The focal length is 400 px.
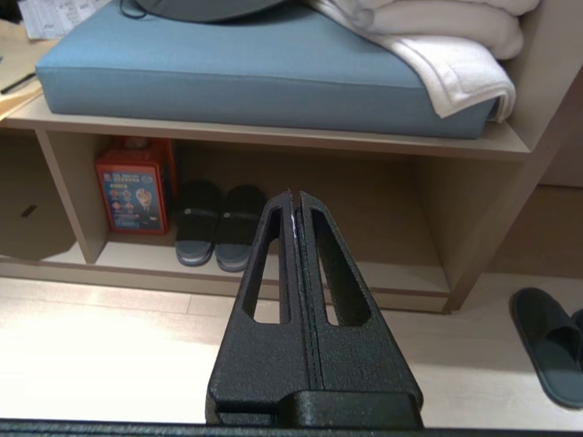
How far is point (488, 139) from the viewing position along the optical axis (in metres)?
0.664

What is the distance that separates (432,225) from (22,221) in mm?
1001

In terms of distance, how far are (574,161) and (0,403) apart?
1.570m

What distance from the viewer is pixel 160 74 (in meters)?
0.591

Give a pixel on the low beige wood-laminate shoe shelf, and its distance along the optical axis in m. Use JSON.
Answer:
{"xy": [388, 275], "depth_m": 0.894}

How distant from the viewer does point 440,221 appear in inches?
37.51

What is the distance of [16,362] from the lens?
732 millimetres

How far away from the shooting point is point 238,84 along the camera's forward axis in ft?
1.973

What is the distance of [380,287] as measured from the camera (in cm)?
86.8

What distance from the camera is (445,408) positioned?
76.2 cm

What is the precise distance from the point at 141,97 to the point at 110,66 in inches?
2.47

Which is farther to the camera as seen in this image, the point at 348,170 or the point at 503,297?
the point at 348,170

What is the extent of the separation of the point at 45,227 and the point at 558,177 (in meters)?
1.469

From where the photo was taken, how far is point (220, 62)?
1.979 feet

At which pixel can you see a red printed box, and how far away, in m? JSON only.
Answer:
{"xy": [133, 187], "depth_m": 0.834}

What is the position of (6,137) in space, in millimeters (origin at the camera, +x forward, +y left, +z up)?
(1143, 874, 250)

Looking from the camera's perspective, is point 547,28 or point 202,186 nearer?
point 547,28

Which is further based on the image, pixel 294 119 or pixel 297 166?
pixel 297 166

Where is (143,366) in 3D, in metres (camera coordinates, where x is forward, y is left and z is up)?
(0.756, 0.294, -0.293)
